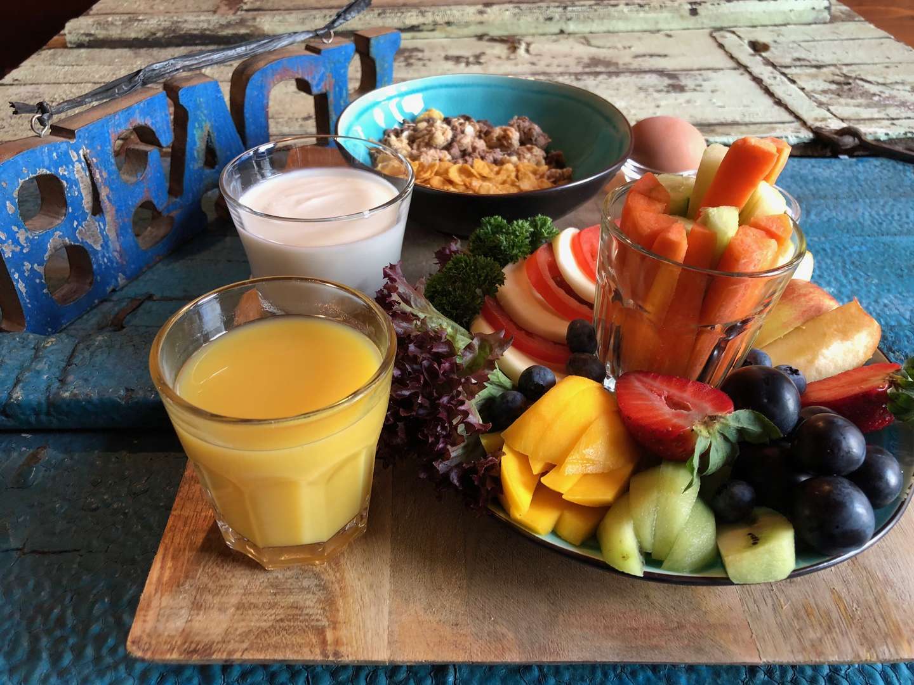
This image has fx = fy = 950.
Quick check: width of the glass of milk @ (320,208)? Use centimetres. About 8.2 cm
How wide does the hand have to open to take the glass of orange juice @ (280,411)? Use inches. About 2.8 in
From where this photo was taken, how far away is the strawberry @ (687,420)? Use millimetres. About 309 mm
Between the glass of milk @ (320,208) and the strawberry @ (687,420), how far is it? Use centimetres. About 19.6 cm
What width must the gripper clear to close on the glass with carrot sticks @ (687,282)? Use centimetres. About 8.1 cm
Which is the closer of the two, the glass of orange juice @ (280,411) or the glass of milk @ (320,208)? The glass of orange juice
